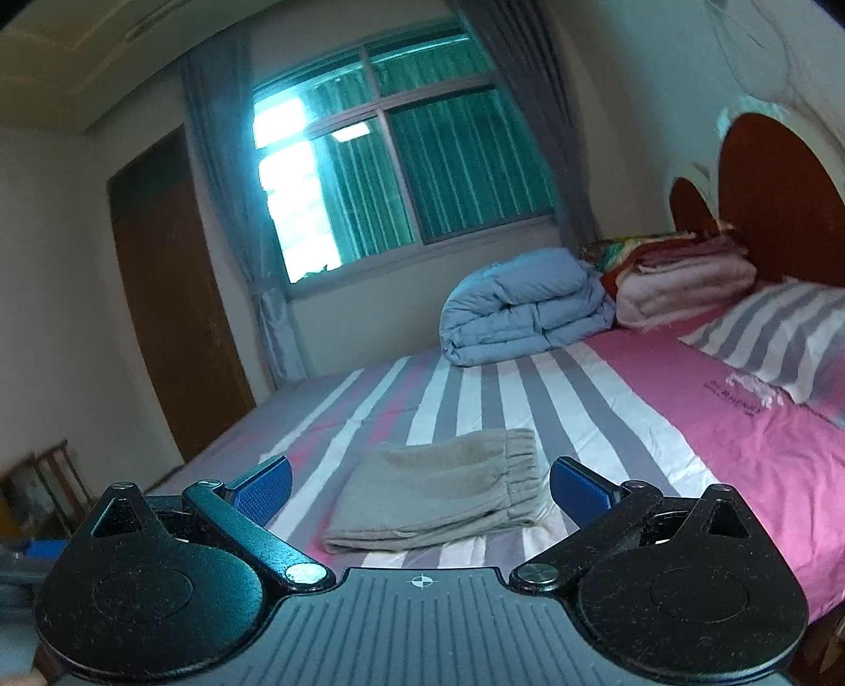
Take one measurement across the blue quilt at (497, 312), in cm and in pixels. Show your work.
Actual size ≈ 53.6 cm
Edge pixels: (439, 328), (600, 284)
Apparent size = sqrt((600 - 439)^2 + (328 - 284)^2) = 167 px
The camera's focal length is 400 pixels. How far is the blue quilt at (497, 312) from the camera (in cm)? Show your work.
Depth = focal length * actual size / apparent size = 400 * 53.6 / 167 = 128.4 cm
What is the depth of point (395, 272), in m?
2.15
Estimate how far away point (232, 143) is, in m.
1.92
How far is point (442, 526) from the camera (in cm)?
47.7
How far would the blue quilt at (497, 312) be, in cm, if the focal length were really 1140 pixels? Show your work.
Depth = focal length * actual size / apparent size = 1140 * 53.6 / 167 = 365.9 cm
